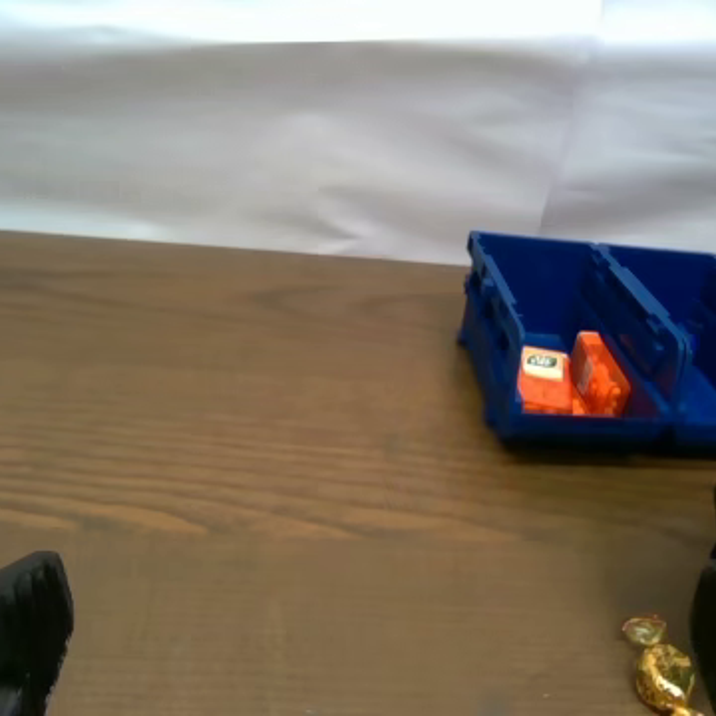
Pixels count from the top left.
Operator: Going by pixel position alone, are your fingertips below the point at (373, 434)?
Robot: Yes.
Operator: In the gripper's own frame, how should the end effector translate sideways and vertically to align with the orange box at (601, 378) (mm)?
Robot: Right 124mm and down 112mm.
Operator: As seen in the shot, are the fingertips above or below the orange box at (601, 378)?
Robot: Below.
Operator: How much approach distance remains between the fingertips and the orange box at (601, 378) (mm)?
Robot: 284mm.
